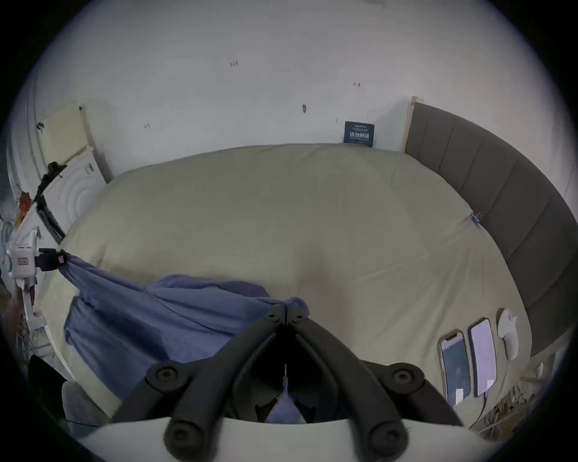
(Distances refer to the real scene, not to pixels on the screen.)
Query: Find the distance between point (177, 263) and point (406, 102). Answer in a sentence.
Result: It's about 1.243 m.
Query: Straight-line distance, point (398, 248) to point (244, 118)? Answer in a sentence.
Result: I'd say 0.905 m.
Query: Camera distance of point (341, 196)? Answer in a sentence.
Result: Its depth is about 0.449 m.
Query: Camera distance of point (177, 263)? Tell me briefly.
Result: About 0.313 m from the camera.
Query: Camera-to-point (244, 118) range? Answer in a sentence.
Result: The depth is 0.759 m.
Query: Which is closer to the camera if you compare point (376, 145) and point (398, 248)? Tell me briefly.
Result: Point (398, 248), I think.
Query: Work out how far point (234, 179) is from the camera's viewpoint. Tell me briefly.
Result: 0.553 m or so.
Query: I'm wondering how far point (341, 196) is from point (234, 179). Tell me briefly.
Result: Just about 0.355 m.
